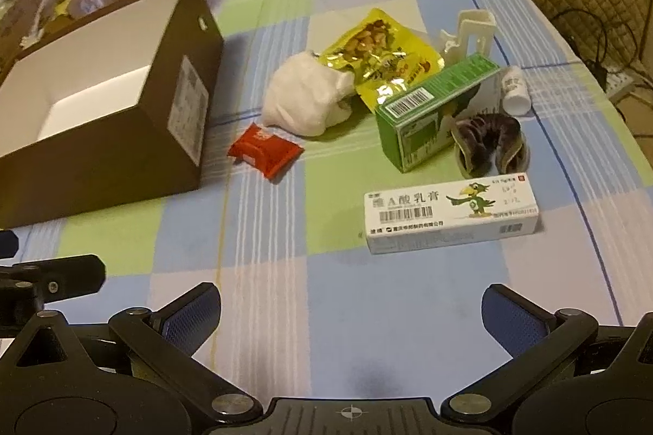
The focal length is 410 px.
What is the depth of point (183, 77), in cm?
36.7
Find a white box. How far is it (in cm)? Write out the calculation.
Pixel: (488, 207)
Edges: (365, 225), (535, 202)
Apparent span = √((535 - 365)² + (225 - 202)²) = 172 px
Physical span ≈ 12.7 cm
Depth = focal length × physical span / apparent span = 410 × 12.7 / 172 = 30.3 cm
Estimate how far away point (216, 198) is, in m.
0.367
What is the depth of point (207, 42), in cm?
44.8
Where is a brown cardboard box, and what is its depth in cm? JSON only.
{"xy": [40, 156], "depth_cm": 30.3}
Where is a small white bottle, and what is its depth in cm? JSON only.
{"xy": [515, 95], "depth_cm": 34.2}
